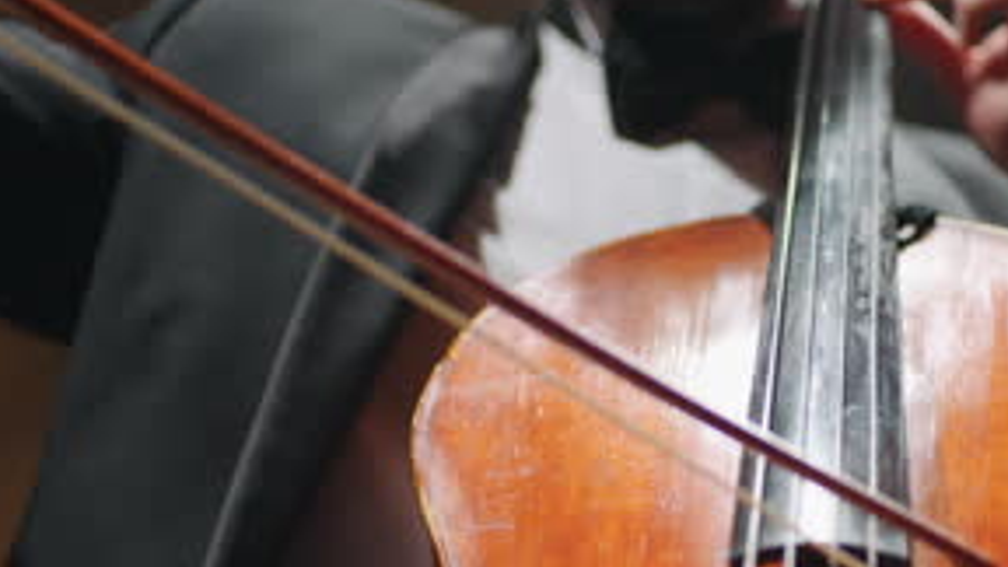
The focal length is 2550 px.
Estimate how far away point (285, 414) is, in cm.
114.8
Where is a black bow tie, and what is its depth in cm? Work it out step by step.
Position in the image: (691, 75)
Opposite edges: (607, 75), (792, 75)
Apparent size = 792 − 607 = 185 px
Physical size ≈ 10.0 cm
Depth = focal length × physical size ÷ apparent size = 2550 × 10.0 ÷ 185 = 137.8 cm
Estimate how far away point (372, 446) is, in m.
1.22
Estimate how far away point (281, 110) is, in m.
1.26
